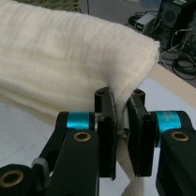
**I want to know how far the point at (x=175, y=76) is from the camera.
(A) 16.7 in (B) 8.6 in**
A

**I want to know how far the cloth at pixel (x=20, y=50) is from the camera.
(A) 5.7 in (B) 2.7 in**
A

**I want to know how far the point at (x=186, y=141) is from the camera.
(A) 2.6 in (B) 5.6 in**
A

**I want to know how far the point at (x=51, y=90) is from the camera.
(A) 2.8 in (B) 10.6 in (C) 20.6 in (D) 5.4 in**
D

